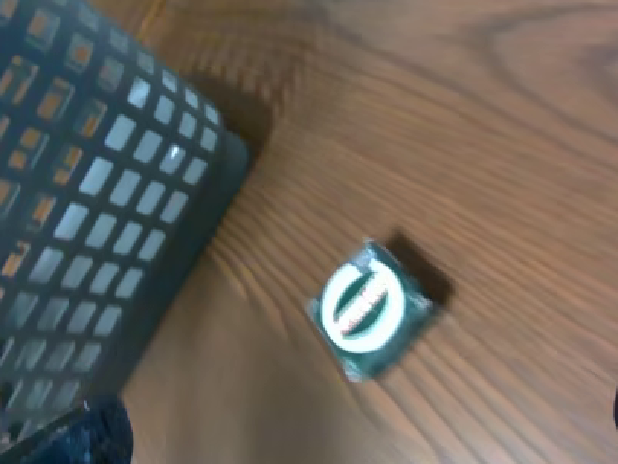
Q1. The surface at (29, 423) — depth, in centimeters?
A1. 40.8 cm

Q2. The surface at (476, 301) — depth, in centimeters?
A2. 27.2 cm

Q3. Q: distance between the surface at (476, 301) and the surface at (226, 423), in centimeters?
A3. 20.6 cm

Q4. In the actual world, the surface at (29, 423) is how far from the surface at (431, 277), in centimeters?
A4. 33.8 cm

